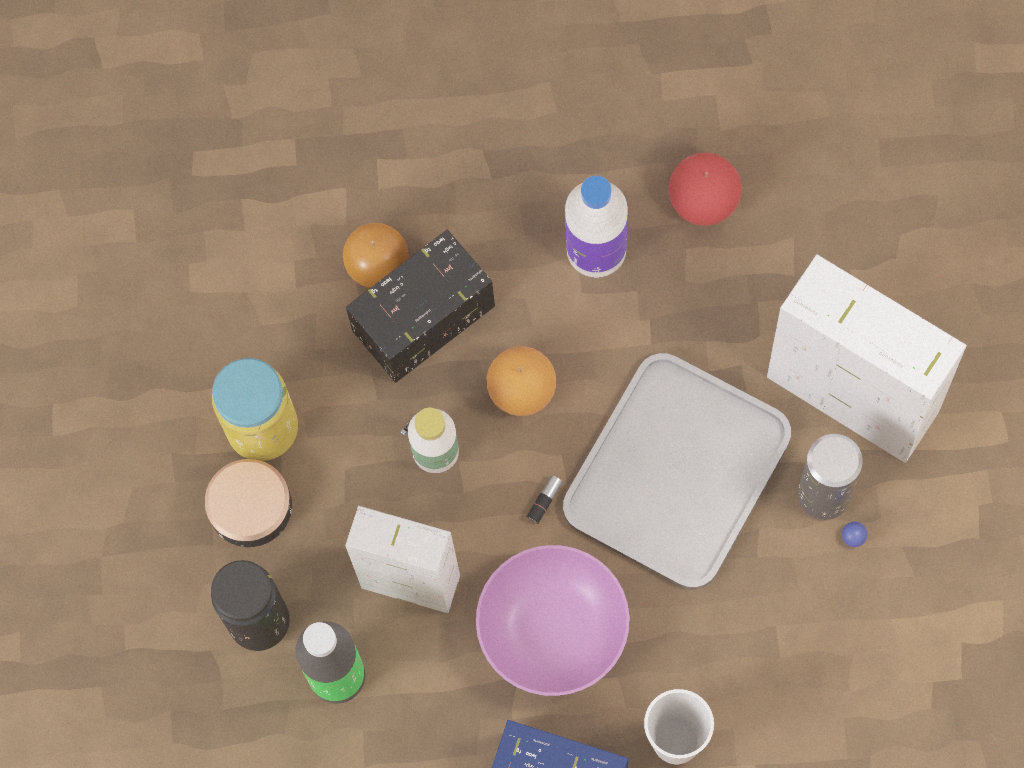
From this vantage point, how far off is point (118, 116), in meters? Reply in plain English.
Somewhere near 2.84 metres.
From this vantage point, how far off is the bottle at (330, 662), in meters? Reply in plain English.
Somewhere near 2.51 metres.
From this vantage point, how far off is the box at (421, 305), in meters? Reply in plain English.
Somewhere near 2.68 metres.
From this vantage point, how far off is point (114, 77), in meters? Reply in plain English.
Somewhere near 2.86 metres.
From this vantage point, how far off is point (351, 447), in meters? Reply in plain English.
Somewhere near 2.72 metres.
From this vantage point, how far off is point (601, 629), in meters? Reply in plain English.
Somewhere near 2.65 metres.
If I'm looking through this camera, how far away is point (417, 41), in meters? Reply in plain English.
Around 2.86 metres.
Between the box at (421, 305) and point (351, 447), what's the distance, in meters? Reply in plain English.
It comes to 0.17 metres.
